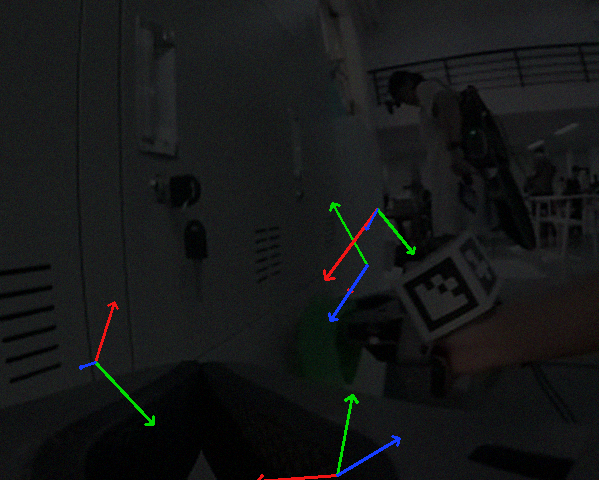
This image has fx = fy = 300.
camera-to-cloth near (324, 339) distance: 36 centimeters
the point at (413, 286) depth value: 30 centimeters
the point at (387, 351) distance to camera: 34 centimeters
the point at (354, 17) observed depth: 482 centimeters
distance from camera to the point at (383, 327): 33 centimeters
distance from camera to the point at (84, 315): 14 centimeters
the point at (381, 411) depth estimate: 8 centimeters
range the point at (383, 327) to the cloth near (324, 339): 7 centimeters
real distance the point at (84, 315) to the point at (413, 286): 27 centimeters
